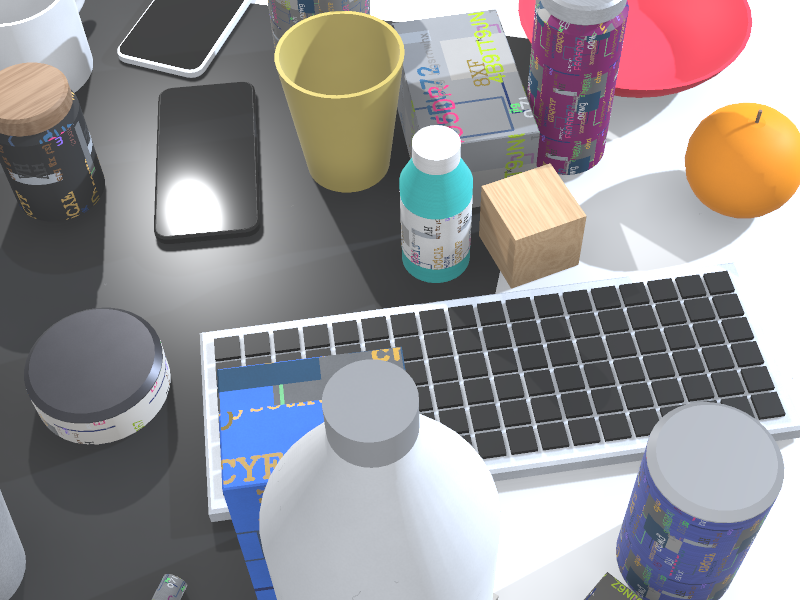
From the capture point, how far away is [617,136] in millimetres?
844

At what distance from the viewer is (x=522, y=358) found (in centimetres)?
70.7

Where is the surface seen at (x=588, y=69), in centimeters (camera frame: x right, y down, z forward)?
(12.3, -15.0, 73.3)

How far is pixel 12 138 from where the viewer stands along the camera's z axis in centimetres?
73.8

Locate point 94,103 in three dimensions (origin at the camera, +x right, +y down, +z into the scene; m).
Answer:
(-0.238, -0.153, 0.878)

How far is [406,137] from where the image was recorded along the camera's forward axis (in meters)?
0.836

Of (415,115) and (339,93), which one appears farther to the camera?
(339,93)

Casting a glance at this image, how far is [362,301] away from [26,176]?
0.795 feet

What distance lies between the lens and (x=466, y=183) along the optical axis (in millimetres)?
707

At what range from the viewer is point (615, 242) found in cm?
78.3

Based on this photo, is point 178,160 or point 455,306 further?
point 178,160

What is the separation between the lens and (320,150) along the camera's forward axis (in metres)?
0.779

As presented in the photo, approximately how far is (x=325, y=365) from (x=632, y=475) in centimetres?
24.2

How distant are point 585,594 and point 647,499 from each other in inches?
3.97

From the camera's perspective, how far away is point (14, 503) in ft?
2.210

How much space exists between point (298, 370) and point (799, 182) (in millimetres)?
409

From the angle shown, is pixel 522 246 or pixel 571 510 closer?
pixel 571 510
